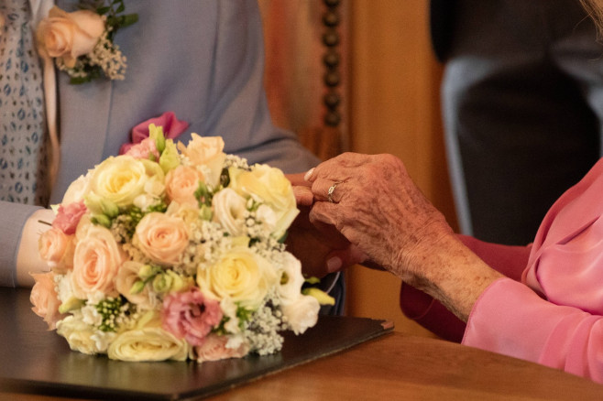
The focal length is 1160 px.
(1) Distance, the bouquet of flowers at x=174, y=256 to the spot at x=137, y=192? Answer in a sentence.
Solution: Measured point to point, the bouquet of flowers at x=174, y=256 and the spot at x=137, y=192 are 7.2 centimeters apart.
(2) How far away from the viewer does the bouquet of flowers at x=174, y=256 sit? Answer in a sentence.
Solution: From the viewpoint of this photo, the bouquet of flowers at x=174, y=256 is 105.2 centimeters away.
(3) Depth of the spot at x=328, y=194 from the viewer? Answer in a sentence.
Solution: The camera is separated from the spot at x=328, y=194 by 144.2 centimeters.
(4) Next, the distance between the spot at x=98, y=246 and the spot at x=280, y=306. Answer in a sentence.
Solution: A string stretched from the spot at x=98, y=246 to the spot at x=280, y=306 would measure 17.9 centimeters.
(5) distance from camera to the spot at x=137, y=192? Tell me briefly.
Solution: The spot at x=137, y=192 is at a depth of 107.1 centimeters.
(6) I need to know if the spot at x=280, y=306 is closer than 140 centimeters to the camera. Answer yes or no.
Solution: Yes.
(7) If I'm looking through this camera, how far away is the spot at x=98, y=246? Answer in a sentence.
Solution: The z-distance from the camera to the spot at x=98, y=246 is 106.6 centimeters.
